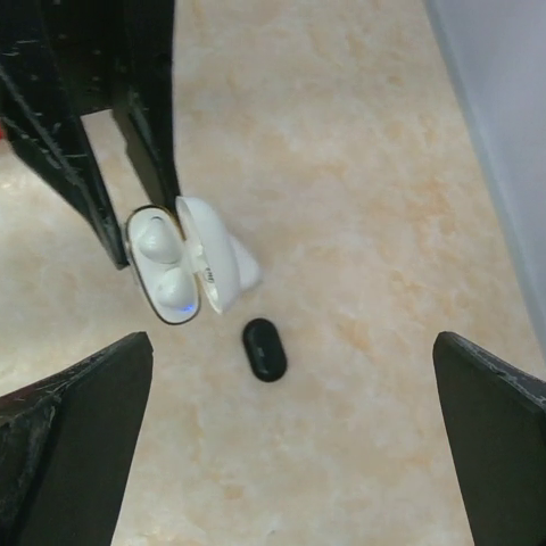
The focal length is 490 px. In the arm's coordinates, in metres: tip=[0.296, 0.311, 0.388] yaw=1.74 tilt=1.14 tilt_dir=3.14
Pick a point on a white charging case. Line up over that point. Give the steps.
White charging case: pixel (193, 256)
Where the gripper would land: (166, 379)
Gap right in the image: about -0.023 m (measured in the arm's xy plane; from this camera angle, the point appears right of the landing spot)
Gap up in the image: about 0.040 m
Image right, in the arm's axes = (cos(yaw), sin(yaw)) = (cos(1.74), sin(1.74)) = (-0.168, 0.986)
Image up, in the arm's axes = (-sin(yaw), cos(yaw)) = (-0.986, -0.168)
Move = gap right * image right + gap up * image up = -0.023 * (-0.168, 0.986) + 0.040 * (-0.986, -0.168) = (-0.036, -0.029) m
New position = tip + move = (0.296, 0.311) + (-0.036, -0.029) = (0.260, 0.282) m
Length of the move = sqrt((-0.036)^2 + (-0.029)^2) = 0.046 m
Lined up already (within 0.02 m)? 0.046 >= 0.02, so no
